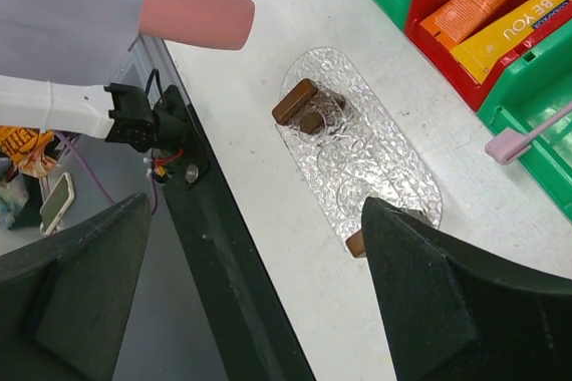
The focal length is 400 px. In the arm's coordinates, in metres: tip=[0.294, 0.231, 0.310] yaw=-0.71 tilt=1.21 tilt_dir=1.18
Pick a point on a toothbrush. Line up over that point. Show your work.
Toothbrush: pixel (510, 144)
Going straight down, the gripper lands at: (462, 228)
Gap right in the image ≈ 0.057 m
Gap up in the image ≈ 0.064 m
Image right, in the arm's axes = (cos(yaw), sin(yaw)) = (cos(-0.71), sin(-0.71)) = (0.758, -0.652)
Image up, in the arm's axes = (-sin(yaw), cos(yaw)) = (0.652, 0.758)
Move = gap right × image right + gap up × image up = 0.057 × (0.758, -0.652) + 0.064 × (0.652, 0.758) = (0.085, 0.011) m
Target = tip + move = (0.294, 0.231) + (0.085, 0.011) = (0.379, 0.242) m
Length of the move = √(0.085² + 0.011²) = 0.086 m
Lined up to begin with (within 0.02 m)? 0.086 ≥ 0.02, so no
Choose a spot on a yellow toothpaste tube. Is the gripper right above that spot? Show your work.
Yellow toothpaste tube: pixel (483, 49)
Going straight down, the gripper lands at: (462, 228)
Gap right in the image ≈ 0.045 m
Gap up in the image ≈ 0.156 m
Image right, in the arm's axes = (cos(yaw), sin(yaw)) = (cos(-0.71), sin(-0.71)) = (0.758, -0.652)
Image up, in the arm's axes = (-sin(yaw), cos(yaw)) = (0.652, 0.758)
Move = gap right × image right + gap up × image up = 0.045 × (0.758, -0.652) + 0.156 × (0.652, 0.758) = (0.136, 0.089) m
Target = tip + move = (0.294, 0.231) + (0.136, 0.089) = (0.430, 0.320) m
Length of the move = √(0.136² + 0.089²) = 0.163 m
Lined up (within 0.02 m)? 0.163 ≥ 0.02, so no
